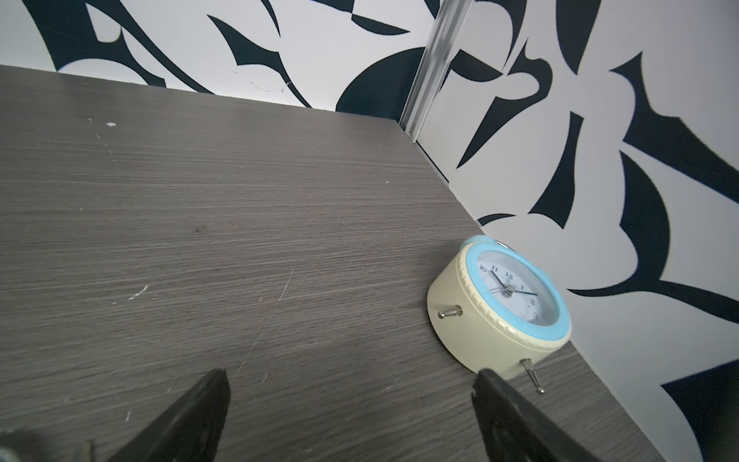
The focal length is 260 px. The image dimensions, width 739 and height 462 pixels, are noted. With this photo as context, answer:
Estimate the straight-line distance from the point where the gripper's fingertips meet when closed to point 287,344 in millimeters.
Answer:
87

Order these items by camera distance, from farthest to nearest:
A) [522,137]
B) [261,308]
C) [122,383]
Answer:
[522,137] → [261,308] → [122,383]

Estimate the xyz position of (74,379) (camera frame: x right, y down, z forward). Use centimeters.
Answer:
(-14.2, 6.9, 13.1)

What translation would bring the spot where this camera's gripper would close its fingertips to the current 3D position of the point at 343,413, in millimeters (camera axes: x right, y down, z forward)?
(-5, 47, 56)

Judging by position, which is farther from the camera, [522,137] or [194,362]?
[522,137]

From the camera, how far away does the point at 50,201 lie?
0.195m

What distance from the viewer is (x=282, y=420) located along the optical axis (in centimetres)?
14.1

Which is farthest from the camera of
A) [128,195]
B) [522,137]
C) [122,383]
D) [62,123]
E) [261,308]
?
[522,137]

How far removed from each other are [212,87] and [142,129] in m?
0.164

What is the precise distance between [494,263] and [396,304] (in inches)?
3.14

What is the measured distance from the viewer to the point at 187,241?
20.2cm

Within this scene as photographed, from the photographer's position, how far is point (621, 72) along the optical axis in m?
0.243

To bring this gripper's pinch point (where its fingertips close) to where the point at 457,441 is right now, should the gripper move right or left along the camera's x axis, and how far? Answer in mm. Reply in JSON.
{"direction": "right", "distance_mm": 64}

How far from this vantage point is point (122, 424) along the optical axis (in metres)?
0.124

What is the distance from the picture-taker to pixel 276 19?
375 mm

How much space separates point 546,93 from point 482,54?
129 mm

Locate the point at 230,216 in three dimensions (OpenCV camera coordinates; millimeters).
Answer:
(-109, -15, 231)

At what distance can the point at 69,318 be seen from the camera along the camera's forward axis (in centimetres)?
14.8

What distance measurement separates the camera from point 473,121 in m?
0.403

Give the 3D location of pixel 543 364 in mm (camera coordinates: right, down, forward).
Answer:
(152, 98, 205)

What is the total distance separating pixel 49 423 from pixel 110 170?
0.635 ft

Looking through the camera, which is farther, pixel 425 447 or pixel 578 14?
pixel 578 14

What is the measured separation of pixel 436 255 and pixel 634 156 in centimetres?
19.6

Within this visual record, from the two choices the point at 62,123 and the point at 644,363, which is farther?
the point at 62,123

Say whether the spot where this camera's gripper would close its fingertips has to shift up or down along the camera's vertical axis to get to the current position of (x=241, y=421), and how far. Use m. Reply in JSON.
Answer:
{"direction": "down", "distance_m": 0.042}

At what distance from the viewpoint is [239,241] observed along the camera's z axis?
21.4 cm

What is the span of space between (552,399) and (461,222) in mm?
178
